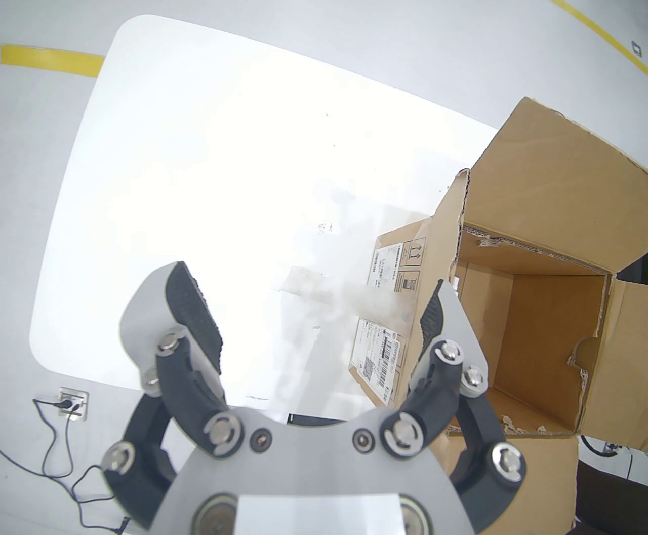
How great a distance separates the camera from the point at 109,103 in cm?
34.8

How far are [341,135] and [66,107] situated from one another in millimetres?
582

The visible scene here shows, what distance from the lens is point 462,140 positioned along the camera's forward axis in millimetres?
443

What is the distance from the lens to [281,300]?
394 millimetres

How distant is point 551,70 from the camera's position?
1.608ft

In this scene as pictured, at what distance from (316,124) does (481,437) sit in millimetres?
447

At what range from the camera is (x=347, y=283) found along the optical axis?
1.342ft

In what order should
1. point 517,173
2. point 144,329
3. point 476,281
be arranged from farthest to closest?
point 476,281
point 517,173
point 144,329

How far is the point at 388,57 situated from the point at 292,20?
0.182 metres

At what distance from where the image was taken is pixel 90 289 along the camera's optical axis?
348mm

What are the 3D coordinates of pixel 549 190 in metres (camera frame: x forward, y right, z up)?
(0.225, 0.234, 0.079)

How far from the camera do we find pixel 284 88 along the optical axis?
392 mm

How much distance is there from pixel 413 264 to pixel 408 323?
2.64 inches

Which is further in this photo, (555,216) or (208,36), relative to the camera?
(208,36)

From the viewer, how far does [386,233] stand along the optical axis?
0.385 m

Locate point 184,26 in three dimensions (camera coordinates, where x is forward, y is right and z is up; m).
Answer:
(0.365, -0.216, 0.403)

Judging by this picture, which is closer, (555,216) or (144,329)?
(144,329)
